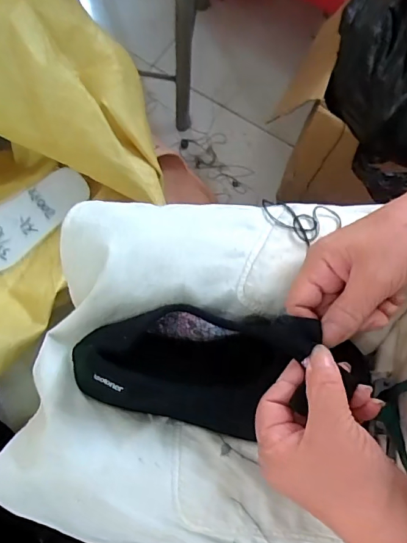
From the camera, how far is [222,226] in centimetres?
37.5

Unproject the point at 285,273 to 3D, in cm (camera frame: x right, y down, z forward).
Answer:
(6.5, 0.2, 35.2)

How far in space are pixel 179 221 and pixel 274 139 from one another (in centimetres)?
62.5

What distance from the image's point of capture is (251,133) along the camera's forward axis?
3.081 ft

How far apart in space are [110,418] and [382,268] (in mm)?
225

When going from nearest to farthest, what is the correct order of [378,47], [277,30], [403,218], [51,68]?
[403,218] < [51,68] < [378,47] < [277,30]

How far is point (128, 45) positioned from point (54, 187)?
22.88 inches

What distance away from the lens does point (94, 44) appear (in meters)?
0.592

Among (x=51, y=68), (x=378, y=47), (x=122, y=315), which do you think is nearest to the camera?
(x=122, y=315)

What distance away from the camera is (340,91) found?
0.623 meters

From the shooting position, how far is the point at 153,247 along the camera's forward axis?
0.356 meters

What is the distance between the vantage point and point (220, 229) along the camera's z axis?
37.2cm

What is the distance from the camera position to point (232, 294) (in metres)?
0.355

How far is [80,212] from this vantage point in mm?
395

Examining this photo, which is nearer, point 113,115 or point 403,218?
point 403,218

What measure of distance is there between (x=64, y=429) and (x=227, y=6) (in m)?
1.025

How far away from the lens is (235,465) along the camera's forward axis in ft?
1.048

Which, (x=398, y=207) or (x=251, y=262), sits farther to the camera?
(x=251, y=262)

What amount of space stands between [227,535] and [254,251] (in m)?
0.215

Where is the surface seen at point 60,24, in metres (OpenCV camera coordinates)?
(-0.174, -0.298, 0.571)

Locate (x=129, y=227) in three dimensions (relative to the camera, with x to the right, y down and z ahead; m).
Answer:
(-0.060, -0.035, 0.364)

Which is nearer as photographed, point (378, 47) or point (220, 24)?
point (378, 47)

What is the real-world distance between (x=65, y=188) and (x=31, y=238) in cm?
8.7
